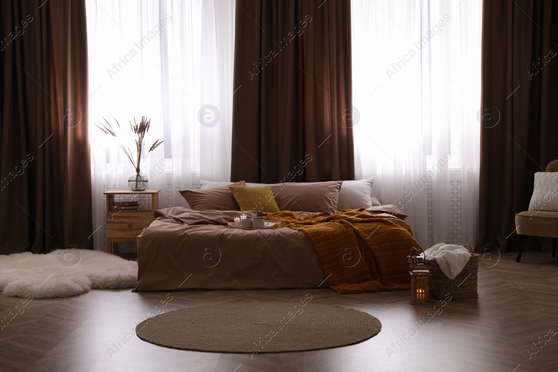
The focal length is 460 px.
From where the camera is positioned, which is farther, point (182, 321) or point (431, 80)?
point (431, 80)

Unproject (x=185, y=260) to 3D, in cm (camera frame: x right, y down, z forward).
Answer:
(-63, 50, 304)

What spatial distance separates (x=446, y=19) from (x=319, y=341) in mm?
3598

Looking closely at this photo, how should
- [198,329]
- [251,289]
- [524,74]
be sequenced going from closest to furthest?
[198,329] → [251,289] → [524,74]

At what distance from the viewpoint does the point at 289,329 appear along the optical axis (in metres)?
2.27

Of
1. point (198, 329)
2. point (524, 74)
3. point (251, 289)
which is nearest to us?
point (198, 329)

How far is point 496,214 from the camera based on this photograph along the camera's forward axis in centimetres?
441

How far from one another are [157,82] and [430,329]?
11.4 ft

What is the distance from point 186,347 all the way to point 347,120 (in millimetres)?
3032

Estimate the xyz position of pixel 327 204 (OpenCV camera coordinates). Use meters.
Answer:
(0.41, 0.16, 3.91)

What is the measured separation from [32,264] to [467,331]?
3.26 m

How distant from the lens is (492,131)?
4.36 m

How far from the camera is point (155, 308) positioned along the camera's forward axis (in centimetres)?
265

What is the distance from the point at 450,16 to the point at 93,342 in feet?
13.7

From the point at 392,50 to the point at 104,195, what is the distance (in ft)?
10.5

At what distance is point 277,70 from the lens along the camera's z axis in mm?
4520

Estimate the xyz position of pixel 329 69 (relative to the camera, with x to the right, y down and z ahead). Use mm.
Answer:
(501, -1155, 4504)

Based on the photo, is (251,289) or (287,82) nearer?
(251,289)

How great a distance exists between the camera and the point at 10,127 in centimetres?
440

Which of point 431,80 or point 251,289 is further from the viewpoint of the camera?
point 431,80

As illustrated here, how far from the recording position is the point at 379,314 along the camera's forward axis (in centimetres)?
252

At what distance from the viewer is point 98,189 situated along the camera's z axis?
15.0 feet

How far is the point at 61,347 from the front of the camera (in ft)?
6.82
